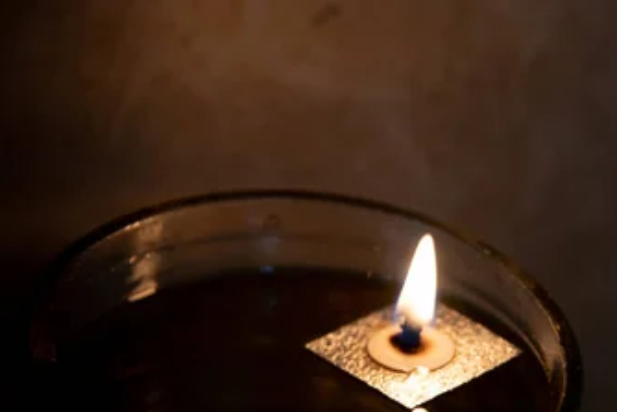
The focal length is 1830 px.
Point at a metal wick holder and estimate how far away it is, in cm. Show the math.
Location: (422, 379)
Edges: (309, 350), (518, 353)
Span in pixels = √((518 - 309)² + (353 - 350)²) = 209 px
Physical span ≈ 3.5 cm
Depth = focal length × physical span / span in pixels = 1830 × 3.5 / 209 = 30.6 cm
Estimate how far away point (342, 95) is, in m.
0.321
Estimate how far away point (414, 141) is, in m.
0.332
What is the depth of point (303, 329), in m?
0.319
